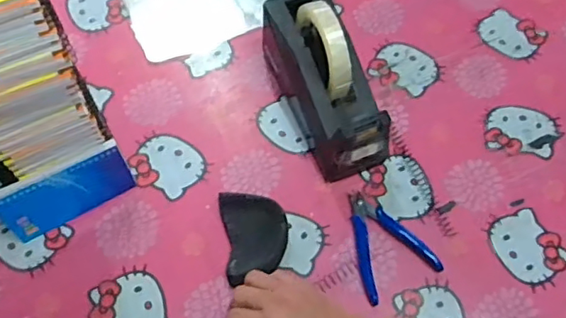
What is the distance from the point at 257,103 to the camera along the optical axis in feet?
2.214

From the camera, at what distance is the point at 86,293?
57.0cm

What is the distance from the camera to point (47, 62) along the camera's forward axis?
43.7cm

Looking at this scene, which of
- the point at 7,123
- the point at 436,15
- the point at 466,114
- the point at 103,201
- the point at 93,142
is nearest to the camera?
the point at 7,123

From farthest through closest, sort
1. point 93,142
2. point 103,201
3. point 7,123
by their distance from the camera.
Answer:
point 103,201
point 93,142
point 7,123

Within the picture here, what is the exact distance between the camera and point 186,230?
0.604 meters

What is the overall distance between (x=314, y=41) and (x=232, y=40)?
0.540 feet

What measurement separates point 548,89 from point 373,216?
29.3cm

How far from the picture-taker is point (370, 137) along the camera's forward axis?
1.886 ft

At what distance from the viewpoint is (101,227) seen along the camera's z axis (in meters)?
0.602

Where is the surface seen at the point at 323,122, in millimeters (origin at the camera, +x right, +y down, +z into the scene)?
(43, -40, 604)

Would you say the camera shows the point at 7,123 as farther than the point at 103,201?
No

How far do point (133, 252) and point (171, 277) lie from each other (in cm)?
5.1

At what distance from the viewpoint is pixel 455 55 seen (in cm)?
71.8

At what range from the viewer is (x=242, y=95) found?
68.1 centimetres

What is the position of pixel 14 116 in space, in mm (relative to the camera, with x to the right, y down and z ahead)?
(-228, -36, 472)

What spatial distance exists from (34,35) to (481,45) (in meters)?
0.544

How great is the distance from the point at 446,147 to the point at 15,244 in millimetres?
498

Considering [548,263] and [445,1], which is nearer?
[548,263]

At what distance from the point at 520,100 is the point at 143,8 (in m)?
0.502

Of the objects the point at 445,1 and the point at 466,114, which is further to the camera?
the point at 445,1

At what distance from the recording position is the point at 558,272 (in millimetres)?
596

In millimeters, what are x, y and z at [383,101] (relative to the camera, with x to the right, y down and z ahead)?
(124, -71, 688)
